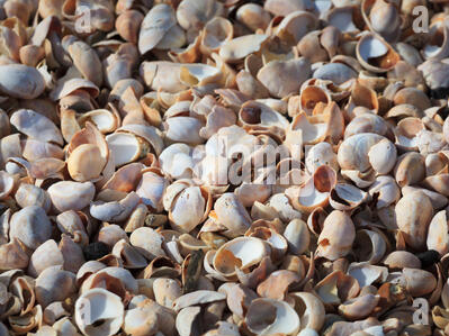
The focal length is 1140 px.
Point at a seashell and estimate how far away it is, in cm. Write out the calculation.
Position in the image: (414, 218)
Edge pixels: (414, 191), (415, 248)
Span in the image = sqrt((415 - 414)^2 + (248 - 191)^2) = 57 px
True span: about 3.6 cm
Distance = focal length * true span / span in the image = 1140 * 3.6 / 57 = 72.0 cm
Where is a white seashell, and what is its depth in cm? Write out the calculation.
Position in the image: (275, 316)
Edge pixels: (247, 314), (299, 323)
Span in the image = sqrt((299 - 247)^2 + (323 - 314)^2) = 53 px
True span: about 3.1 cm
Distance = focal length * true span / span in the image = 1140 * 3.1 / 53 = 66.7 cm
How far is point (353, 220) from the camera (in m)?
0.712
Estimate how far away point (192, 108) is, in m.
0.785
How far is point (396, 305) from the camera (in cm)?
66.5
